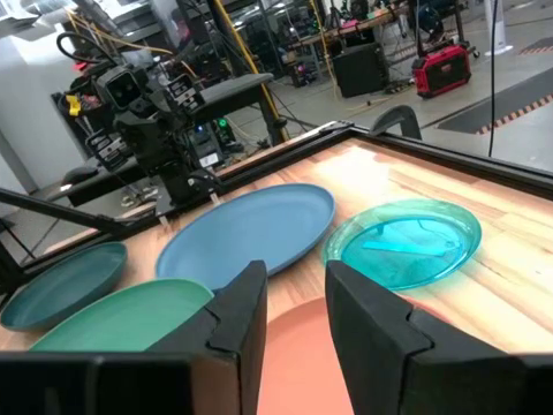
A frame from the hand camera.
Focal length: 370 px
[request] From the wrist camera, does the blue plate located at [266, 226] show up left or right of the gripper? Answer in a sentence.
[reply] With respect to the fingers, the blue plate located at [266, 226] is located on the left.
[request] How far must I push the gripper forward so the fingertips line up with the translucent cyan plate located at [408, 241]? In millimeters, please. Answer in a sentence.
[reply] The translucent cyan plate located at [408, 241] lies ahead of the gripper tips, along the gripper axis, by 261 millimeters.
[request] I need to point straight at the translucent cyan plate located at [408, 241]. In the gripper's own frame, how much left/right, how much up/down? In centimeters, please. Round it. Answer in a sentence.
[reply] Aligning the claw with the translucent cyan plate located at [408, 241] in the gripper frame takes 14 centimeters right and 11 centimeters down.
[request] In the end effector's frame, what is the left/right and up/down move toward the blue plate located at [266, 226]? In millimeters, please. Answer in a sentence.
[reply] To line the gripper up with the blue plate located at [266, 226] in its own frame, it should move 10 millimeters left and 155 millimeters down.
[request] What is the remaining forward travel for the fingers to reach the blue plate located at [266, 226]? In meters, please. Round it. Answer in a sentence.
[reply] Counting only the direction the gripper points, the blue plate located at [266, 226] is ahead of the jaw tips by 0.40 meters.
